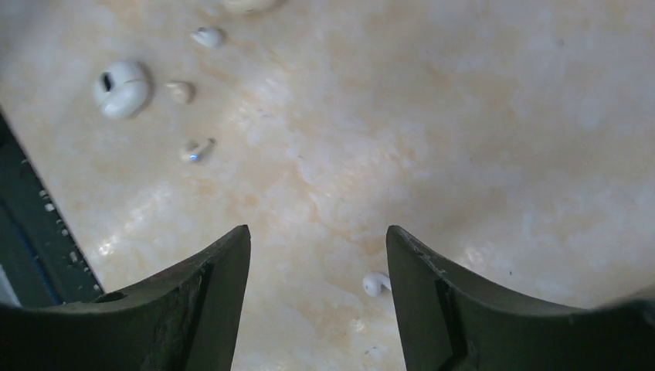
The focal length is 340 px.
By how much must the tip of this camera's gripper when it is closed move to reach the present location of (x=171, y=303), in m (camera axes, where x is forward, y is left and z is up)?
(-0.077, 0.030, -0.004)

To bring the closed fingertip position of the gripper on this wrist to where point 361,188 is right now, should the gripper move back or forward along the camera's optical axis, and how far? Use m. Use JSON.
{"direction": "forward", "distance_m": 0.111}

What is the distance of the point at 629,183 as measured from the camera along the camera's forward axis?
20.5cm

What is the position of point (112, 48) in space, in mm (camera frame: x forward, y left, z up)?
(330, 215, 139)

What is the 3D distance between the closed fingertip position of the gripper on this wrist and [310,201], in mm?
125

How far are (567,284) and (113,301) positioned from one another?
25.7 cm

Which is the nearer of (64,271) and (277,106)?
(277,106)

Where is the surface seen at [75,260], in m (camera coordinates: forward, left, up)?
(0.366, 0.280, -0.080)

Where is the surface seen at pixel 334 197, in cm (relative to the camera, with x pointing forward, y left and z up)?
(26.7, -0.6, -0.8)

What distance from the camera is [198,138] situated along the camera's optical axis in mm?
304

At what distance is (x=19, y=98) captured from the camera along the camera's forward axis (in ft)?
1.243

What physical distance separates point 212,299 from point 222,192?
0.213 m

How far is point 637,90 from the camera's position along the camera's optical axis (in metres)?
0.201

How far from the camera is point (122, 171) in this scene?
1.104 ft

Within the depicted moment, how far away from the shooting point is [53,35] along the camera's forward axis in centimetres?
35.4

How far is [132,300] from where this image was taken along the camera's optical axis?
7.0 centimetres

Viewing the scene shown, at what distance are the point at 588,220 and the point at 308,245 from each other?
0.647 ft

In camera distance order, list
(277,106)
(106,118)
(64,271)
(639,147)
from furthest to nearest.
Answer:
(64,271), (106,118), (277,106), (639,147)

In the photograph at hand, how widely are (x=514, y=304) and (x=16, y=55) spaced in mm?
527

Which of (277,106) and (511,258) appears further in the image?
(277,106)

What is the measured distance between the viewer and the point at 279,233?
11.21 inches

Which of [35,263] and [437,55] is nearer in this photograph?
[437,55]

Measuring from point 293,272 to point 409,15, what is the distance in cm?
22.0

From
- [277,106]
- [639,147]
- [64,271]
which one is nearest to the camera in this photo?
[639,147]

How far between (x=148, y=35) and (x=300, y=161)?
19.6 cm

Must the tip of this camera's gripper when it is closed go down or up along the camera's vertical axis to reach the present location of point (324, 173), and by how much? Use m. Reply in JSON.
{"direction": "up", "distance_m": 0.032}

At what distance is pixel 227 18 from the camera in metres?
0.286
